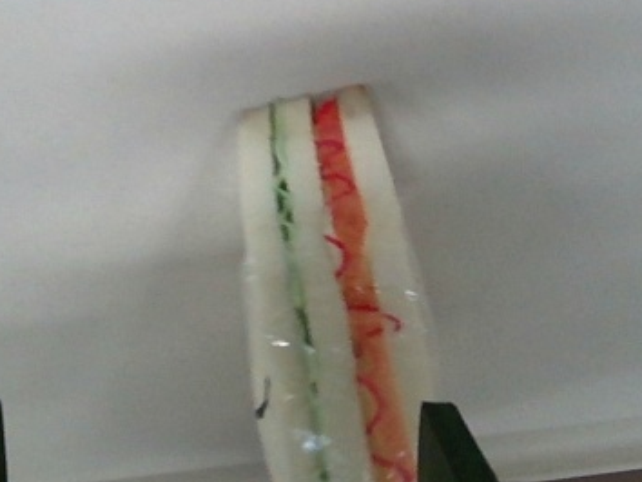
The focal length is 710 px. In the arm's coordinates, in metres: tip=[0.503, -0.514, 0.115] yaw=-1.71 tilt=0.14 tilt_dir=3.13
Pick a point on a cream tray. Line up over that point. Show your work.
Cream tray: at (46, 104)
Spot straight below the gripper: (230, 236)
Gap right in the image ≈ -0.065 m
Gap up in the image ≈ 0.053 m
Image right, in the arm's axes = (cos(yaw), sin(yaw)) = (cos(-1.71), sin(-1.71)) = (-0.139, -0.990)
Image up, in the arm's axes = (-sin(yaw), cos(yaw)) = (0.990, -0.139)
Move = gap right × image right + gap up × image up = -0.065 × (-0.139, -0.990) + 0.053 × (0.990, -0.139) = (0.062, 0.057) m
New position = tip + move = (0.503, -0.514) + (0.062, 0.057) = (0.565, -0.457) m
Length of the move = √(0.062² + 0.057²) = 0.084 m
Already lined up (within 0.02 m)? 0.084 ≥ 0.02, so no
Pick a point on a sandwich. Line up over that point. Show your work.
Sandwich: at (330, 339)
Spot straight below the gripper: (230, 236)
Gap right in the image ≈ 0.029 m
Gap up in the image ≈ 0.005 m (measured parallel to the ground, though from here the point appears below the landing spot)
Image right, in the arm's axes = (cos(yaw), sin(yaw)) = (cos(-1.71), sin(-1.71)) = (-0.139, -0.990)
Image up, in the arm's axes = (-sin(yaw), cos(yaw)) = (0.990, -0.139)
Move = gap right × image right + gap up × image up = 0.029 × (-0.139, -0.990) + 0.005 × (0.990, -0.139) = (0.001, -0.029) m
New position = tip + move = (0.503, -0.514) + (0.001, -0.029) = (0.504, -0.543) m
Length of the move = √(0.001² + (-0.029)²) = 0.029 m
Already lined up (within 0.02 m)? 0.029 ≥ 0.02, so no
